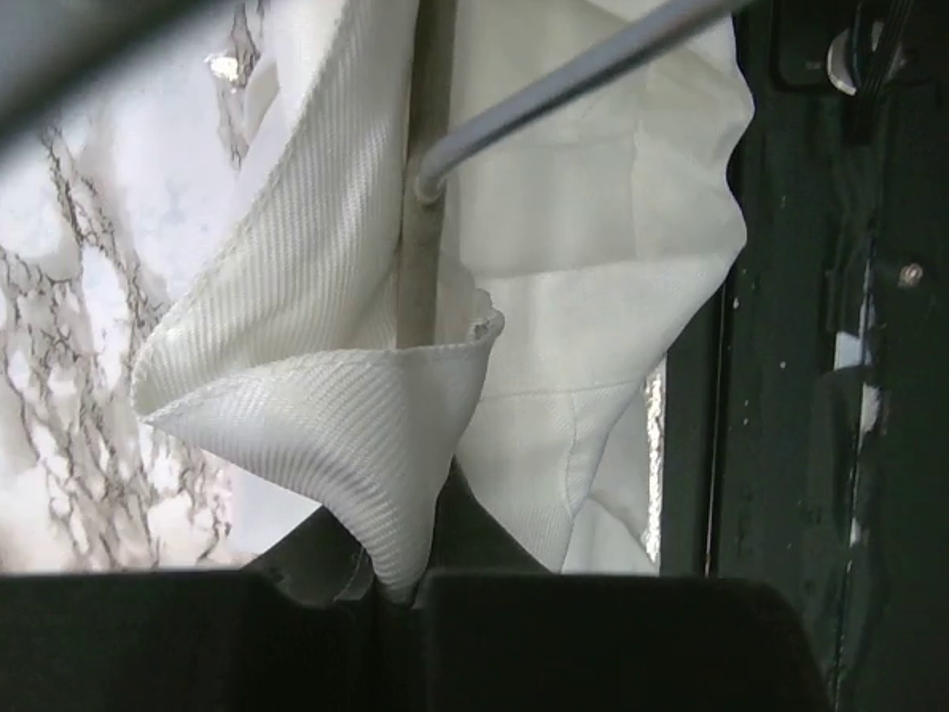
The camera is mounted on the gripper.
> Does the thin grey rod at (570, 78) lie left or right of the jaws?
Right
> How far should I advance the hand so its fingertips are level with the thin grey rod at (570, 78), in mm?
About 92 millimeters
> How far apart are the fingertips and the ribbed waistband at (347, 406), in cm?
About 7.4 centimeters
